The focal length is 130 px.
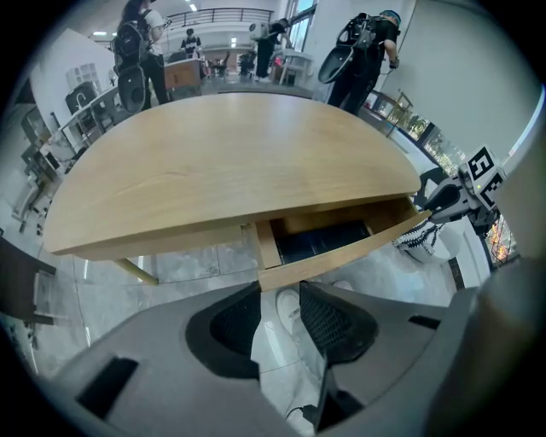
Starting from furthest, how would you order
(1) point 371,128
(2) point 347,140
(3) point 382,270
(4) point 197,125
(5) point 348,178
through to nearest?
(3) point 382,270 → (1) point 371,128 → (2) point 347,140 → (4) point 197,125 → (5) point 348,178

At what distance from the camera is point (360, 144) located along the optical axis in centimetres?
20.9

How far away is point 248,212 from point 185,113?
29.8cm

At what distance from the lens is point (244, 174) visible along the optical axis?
0.371 feet

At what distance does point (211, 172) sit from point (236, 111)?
0.195 metres

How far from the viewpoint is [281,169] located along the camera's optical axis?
124 mm

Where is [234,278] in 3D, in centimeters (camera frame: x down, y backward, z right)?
(23.0, -45.6, -16.6)

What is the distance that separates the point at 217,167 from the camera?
0.371 ft

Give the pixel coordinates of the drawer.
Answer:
(341, 253)

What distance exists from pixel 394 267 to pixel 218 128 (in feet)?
3.191

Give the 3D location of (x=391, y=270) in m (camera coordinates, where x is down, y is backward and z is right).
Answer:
(0.292, -0.564, 0.643)

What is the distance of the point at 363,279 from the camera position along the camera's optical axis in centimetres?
51.9

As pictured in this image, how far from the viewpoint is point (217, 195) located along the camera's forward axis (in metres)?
0.097

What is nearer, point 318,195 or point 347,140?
point 318,195

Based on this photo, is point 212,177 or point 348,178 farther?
point 348,178

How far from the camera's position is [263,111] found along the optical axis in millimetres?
219

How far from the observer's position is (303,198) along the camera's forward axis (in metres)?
0.108

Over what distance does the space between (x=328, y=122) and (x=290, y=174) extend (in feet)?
0.783
